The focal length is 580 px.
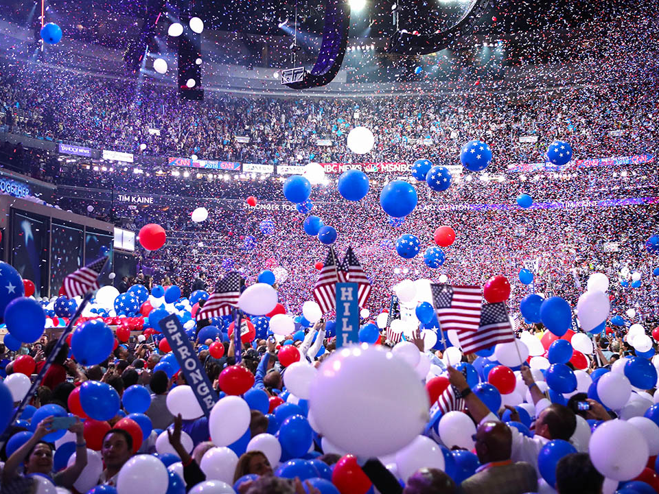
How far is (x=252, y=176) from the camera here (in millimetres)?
26615

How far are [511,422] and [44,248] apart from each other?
12.7 meters

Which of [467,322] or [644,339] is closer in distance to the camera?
[467,322]

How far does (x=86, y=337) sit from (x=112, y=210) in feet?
48.6

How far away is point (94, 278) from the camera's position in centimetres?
362

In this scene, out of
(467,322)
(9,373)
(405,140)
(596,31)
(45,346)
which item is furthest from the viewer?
(405,140)

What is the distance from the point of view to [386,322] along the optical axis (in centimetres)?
1028

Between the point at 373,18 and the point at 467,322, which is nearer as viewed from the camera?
the point at 467,322

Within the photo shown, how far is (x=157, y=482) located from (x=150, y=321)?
5901 mm

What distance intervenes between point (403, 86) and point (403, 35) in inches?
621

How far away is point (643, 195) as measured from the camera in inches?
849

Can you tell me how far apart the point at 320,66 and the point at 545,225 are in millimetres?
17051

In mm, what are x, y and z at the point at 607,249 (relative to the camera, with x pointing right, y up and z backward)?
(10363, -89, -21767)

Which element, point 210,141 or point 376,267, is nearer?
point 376,267

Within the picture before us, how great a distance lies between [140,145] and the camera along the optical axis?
24.7 metres

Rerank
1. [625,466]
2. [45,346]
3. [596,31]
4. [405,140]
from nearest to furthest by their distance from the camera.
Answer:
[625,466] → [45,346] → [596,31] → [405,140]

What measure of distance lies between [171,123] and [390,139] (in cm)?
966

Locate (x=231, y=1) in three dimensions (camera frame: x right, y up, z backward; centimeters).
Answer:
(-371, 930, -2219)

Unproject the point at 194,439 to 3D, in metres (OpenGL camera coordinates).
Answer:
(-0.85, -1.22, -3.71)

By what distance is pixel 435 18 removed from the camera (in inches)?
712

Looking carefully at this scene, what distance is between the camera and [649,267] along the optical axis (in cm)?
1955

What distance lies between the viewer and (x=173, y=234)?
24.1 m

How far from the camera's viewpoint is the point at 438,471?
2.24m
